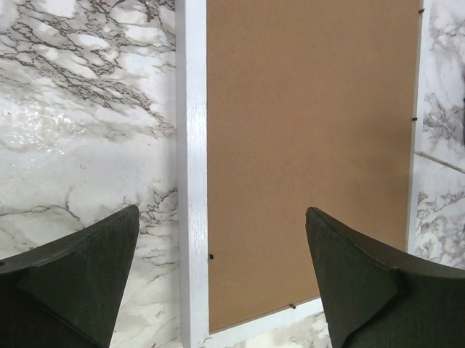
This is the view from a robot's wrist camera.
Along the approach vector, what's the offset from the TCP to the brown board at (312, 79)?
The brown board: 18.7 centimeters.
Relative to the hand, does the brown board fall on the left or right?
Right, I think.
